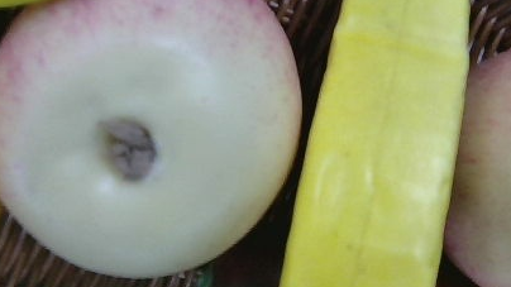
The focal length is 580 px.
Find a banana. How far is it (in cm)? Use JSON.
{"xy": [378, 189], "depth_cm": 11.9}
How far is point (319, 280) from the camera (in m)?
0.119
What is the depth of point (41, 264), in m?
0.201
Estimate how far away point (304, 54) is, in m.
0.196
